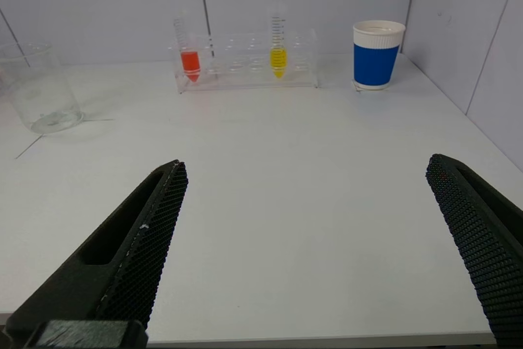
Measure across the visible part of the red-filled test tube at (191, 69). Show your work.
True span ≈ 4.9 cm
Endpoints: (188, 51), (193, 82)
Span in the image = sqrt((193 - 188)^2 + (82 - 51)^2) = 31 px
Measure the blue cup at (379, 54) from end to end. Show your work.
True span ≈ 10.7 cm
Endpoints: (379, 20), (379, 89)
Span in the image = 89 - 20 = 69 px
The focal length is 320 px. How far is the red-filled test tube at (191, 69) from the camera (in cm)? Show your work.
Depth = focal length * true span / span in the image = 320 * 4.9 / 31 = 50.6 cm
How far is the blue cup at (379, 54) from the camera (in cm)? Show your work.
Depth = focal length * true span / span in the image = 320 * 10.7 / 69 = 49.6 cm
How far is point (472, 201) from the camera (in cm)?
9.3
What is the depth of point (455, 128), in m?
0.415
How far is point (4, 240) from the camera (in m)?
0.286
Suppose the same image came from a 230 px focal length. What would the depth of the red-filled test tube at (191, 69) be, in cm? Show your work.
Depth = focal length * true span / span in the image = 230 * 4.9 / 31 = 36.4 cm
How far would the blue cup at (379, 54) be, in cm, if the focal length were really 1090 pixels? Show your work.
Depth = focal length * true span / span in the image = 1090 * 10.7 / 69 = 169.0 cm
